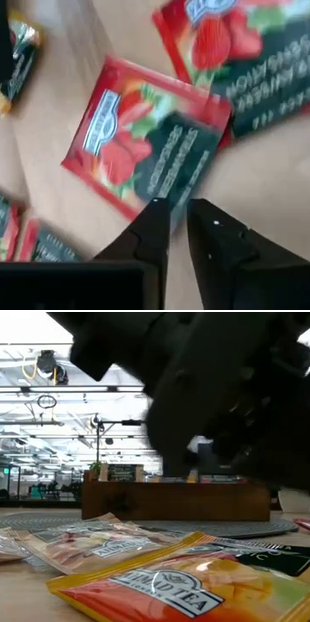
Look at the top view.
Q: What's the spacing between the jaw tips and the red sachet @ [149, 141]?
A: Distance is 36 millimeters.
